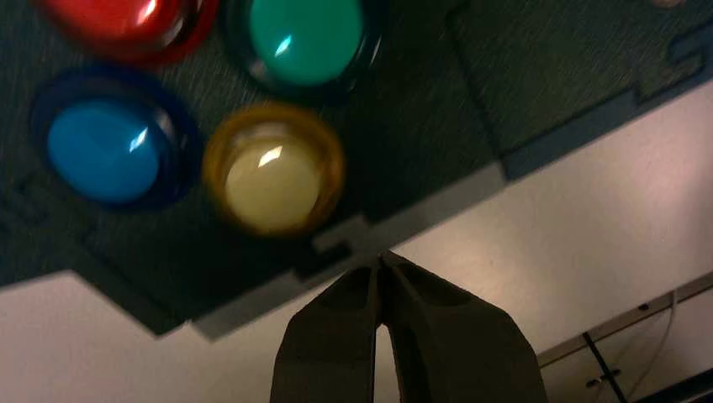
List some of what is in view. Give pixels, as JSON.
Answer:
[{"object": "yellow button", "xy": [270, 179]}, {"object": "box", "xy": [419, 100]}]

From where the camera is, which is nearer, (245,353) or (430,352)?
(430,352)

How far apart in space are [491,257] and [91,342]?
25.6cm

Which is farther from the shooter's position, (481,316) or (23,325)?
(23,325)

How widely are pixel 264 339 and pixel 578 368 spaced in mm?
378

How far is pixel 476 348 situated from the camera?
0.233 feet

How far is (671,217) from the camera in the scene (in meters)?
0.23

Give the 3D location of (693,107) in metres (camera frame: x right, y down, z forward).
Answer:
(0.183, -0.052, 0.196)

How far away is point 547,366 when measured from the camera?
0.41 metres

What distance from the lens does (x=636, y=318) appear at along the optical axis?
395 mm

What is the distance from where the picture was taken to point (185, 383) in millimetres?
250

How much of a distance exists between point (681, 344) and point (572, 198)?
1.141 ft

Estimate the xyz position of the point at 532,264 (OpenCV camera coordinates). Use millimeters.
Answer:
(115, 40, 237)

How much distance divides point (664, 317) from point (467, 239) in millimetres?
333

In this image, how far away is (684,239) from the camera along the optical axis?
241 millimetres

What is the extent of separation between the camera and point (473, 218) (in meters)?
0.21

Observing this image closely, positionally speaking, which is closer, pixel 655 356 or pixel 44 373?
pixel 44 373

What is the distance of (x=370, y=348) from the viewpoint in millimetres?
73
